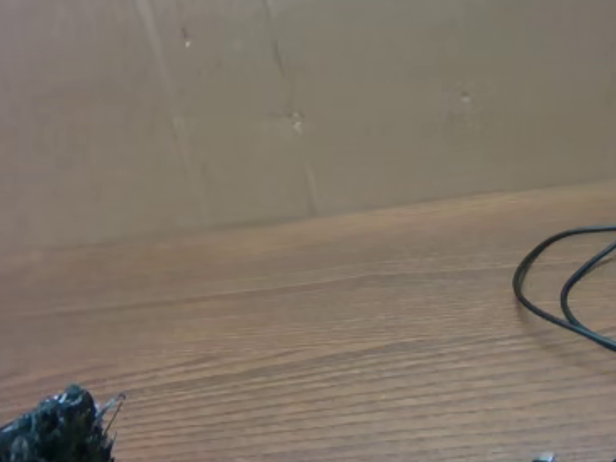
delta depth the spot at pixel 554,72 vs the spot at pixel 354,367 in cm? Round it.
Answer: 14
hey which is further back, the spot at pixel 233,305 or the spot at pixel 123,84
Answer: spot at pixel 123,84
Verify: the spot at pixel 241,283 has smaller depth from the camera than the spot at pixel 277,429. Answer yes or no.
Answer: No.
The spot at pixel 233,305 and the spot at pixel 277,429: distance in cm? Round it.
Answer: 18
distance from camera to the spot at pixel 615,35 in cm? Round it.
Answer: 51
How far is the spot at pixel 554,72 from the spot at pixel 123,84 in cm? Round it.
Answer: 48
